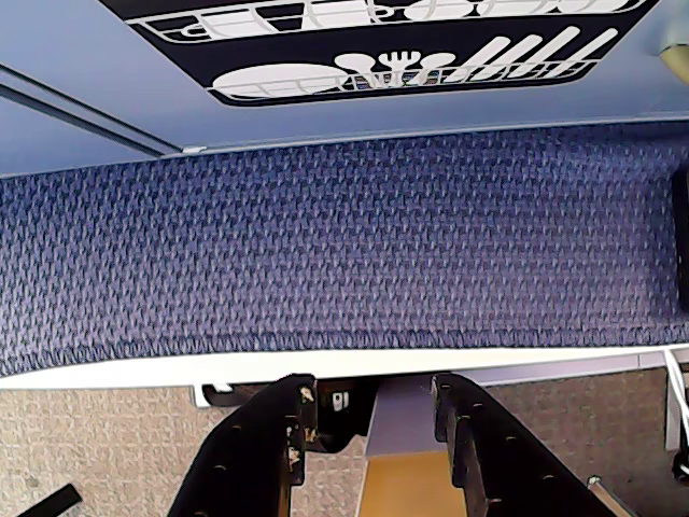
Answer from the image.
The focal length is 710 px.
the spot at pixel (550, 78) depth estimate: 8.9 in
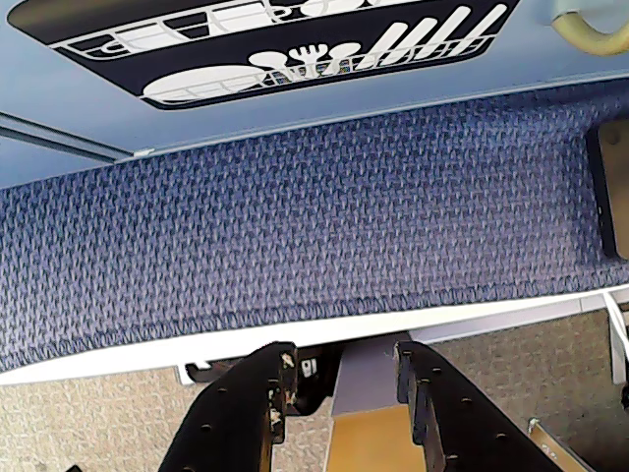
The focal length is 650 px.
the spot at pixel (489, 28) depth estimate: 7.8 in
